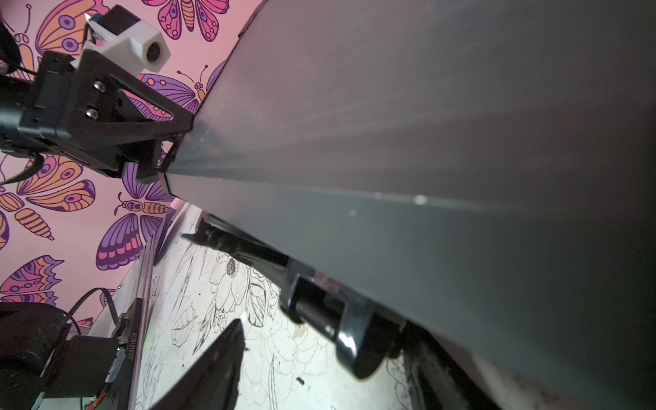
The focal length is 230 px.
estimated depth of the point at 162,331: 30.1 cm.
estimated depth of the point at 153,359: 28.2 cm.
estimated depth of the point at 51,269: 51.4 cm.
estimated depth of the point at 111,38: 21.3 cm.
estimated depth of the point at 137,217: 56.3 cm.
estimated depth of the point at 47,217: 48.2 cm.
